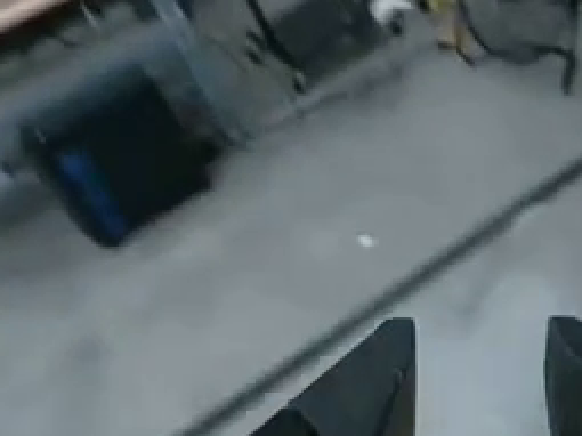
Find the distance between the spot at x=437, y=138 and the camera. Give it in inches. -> 99.4 in or so.
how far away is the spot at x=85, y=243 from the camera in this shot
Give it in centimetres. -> 285.3 cm or so.
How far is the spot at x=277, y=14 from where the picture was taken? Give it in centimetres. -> Maybe 329.4 cm.
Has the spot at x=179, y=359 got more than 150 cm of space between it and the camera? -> yes
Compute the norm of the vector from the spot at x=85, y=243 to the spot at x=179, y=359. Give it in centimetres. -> Around 87.3 cm.
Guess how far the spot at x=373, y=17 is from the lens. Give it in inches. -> 119.6 in from the camera.
